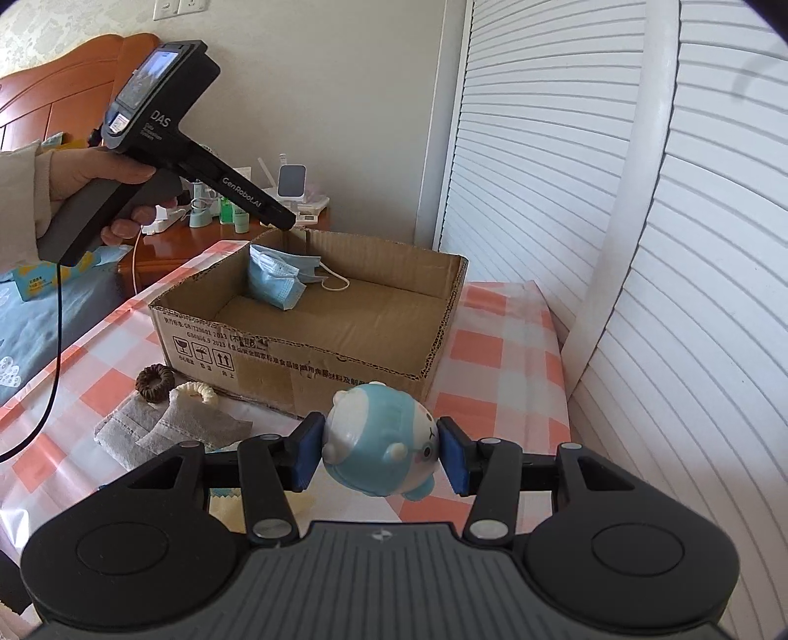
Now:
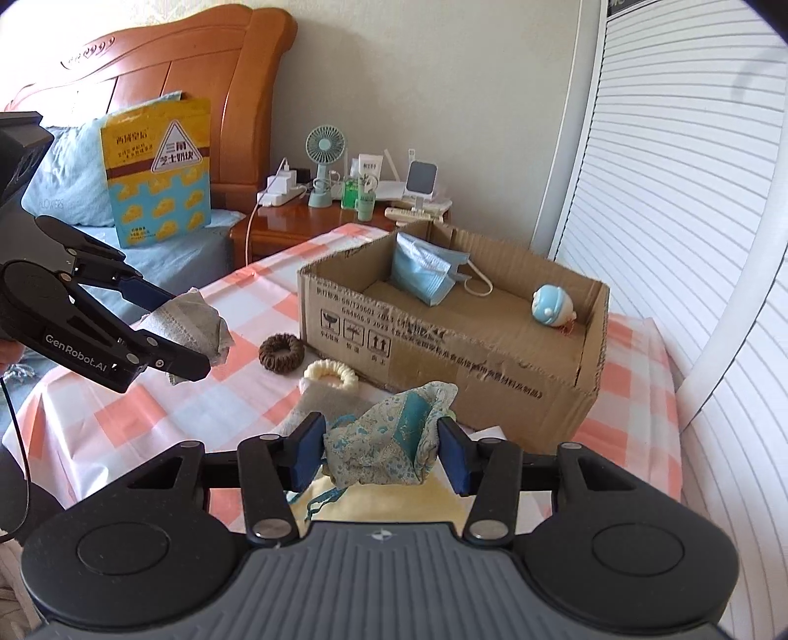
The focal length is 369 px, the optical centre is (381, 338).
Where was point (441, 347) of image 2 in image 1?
[269, 354]
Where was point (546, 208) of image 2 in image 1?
[426, 189]
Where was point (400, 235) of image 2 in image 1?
[253, 247]
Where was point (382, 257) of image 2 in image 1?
[237, 272]
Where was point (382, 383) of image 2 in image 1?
[238, 395]
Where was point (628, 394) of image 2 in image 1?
[499, 363]
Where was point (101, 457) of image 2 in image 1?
[21, 503]
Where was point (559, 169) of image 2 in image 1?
[434, 148]
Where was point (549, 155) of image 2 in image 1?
[423, 136]
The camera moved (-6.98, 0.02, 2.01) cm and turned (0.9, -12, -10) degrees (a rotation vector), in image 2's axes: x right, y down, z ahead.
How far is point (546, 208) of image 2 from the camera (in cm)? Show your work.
Match in image 1: (426, 189)
Lens distortion: too large to triangulate
Depth ≈ 96.9 cm
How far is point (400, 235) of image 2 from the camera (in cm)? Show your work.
Match in image 1: (253, 247)
Lens distortion: too large to triangulate
Depth ≈ 41.0 cm
